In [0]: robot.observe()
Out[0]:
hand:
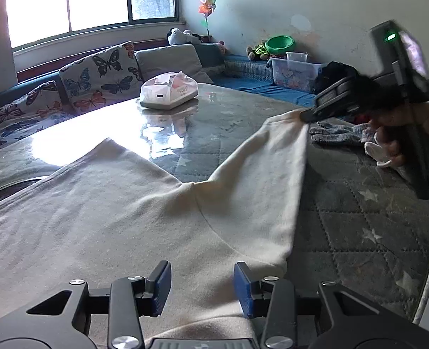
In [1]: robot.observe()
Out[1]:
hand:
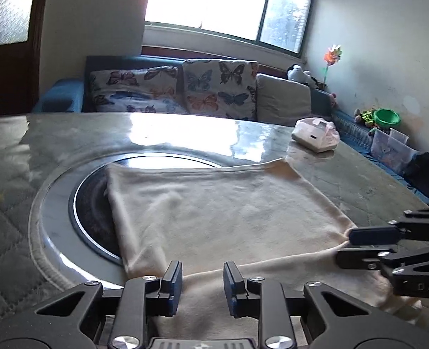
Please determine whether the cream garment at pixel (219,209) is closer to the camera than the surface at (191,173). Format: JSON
{"estimate": true}
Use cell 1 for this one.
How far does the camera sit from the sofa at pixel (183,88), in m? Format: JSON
{"estimate_m": 1.849}
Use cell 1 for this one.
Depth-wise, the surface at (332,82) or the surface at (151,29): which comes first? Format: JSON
{"estimate": "surface at (151,29)"}
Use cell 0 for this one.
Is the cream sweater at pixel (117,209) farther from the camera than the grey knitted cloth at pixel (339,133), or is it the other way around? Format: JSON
{"estimate": "grey knitted cloth"}
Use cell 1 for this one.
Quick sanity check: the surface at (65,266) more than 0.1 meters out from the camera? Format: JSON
{"estimate": true}
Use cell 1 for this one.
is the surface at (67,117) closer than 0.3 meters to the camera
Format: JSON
{"estimate": false}
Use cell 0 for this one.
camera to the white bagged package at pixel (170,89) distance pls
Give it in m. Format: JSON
{"estimate_m": 0.543}
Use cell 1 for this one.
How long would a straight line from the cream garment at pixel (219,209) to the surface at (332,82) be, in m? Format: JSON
{"estimate_m": 2.955}
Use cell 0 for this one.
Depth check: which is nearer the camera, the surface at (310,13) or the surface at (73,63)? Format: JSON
{"estimate": "surface at (73,63)"}
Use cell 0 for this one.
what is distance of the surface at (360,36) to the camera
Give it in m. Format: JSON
{"estimate_m": 1.651}
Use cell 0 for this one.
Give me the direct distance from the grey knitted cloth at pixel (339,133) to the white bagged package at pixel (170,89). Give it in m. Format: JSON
{"estimate_m": 0.350}
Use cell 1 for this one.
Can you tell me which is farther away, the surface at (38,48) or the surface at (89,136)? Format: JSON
{"estimate": "surface at (38,48)"}
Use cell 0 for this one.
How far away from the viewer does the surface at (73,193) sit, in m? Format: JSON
{"estimate_m": 0.288}
